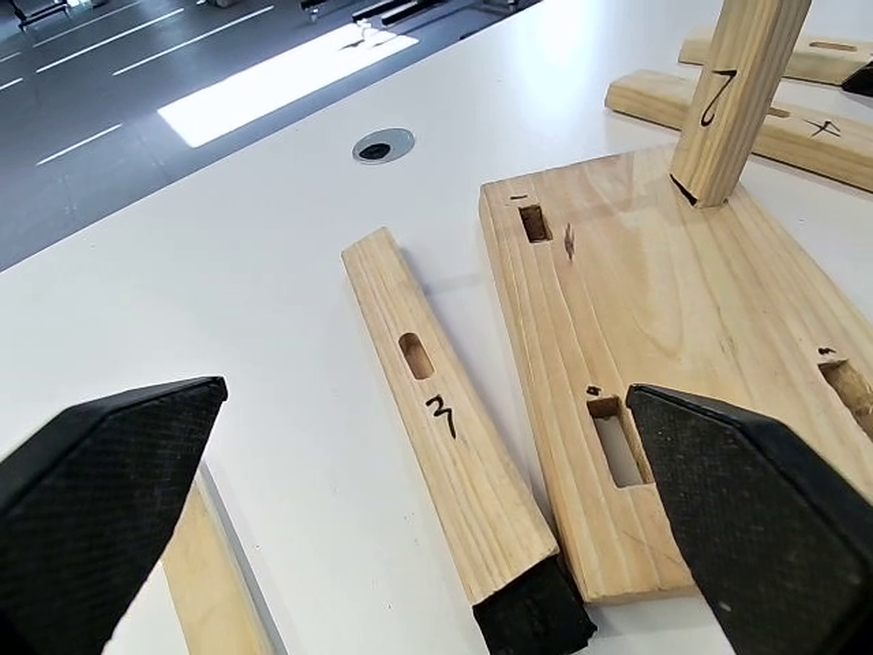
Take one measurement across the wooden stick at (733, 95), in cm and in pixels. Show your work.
True size: about 3.5 cm
Edge pixels: (699, 82), (768, 108)
Size in the image = sqrt((768 - 699)^2 + (108 - 82)^2) = 74 px
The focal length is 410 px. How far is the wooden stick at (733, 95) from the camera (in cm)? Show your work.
Depth = focal length * true size / size in the image = 410 * 3.5 / 74 = 19.4 cm
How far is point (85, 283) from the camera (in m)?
0.322
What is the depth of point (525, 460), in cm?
18.1
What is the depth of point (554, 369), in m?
0.179
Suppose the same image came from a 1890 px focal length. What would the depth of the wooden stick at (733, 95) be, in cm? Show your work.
Depth = focal length * true size / size in the image = 1890 * 3.5 / 74 = 89.4 cm
